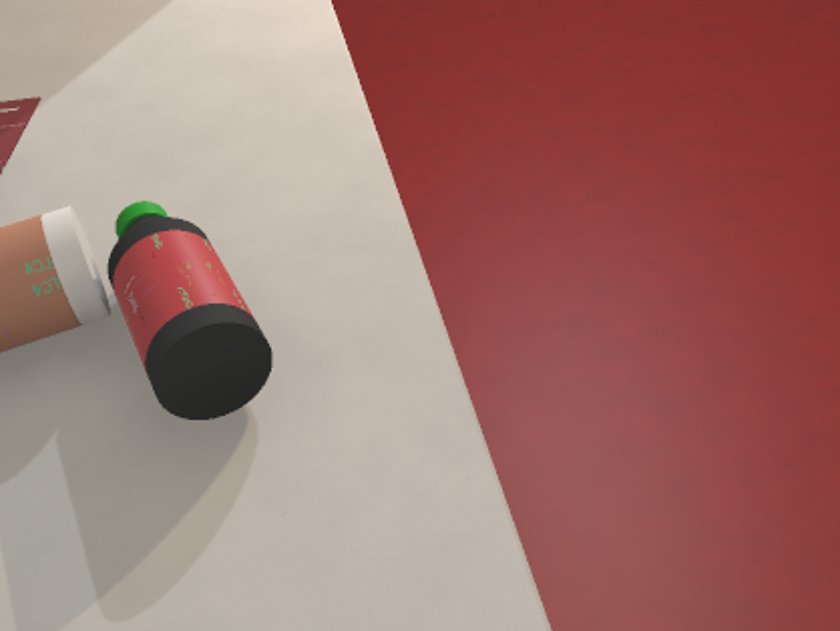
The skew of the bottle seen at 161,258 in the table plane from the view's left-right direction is 62°.
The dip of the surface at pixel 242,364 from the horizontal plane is 90°.
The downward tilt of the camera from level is 42°.
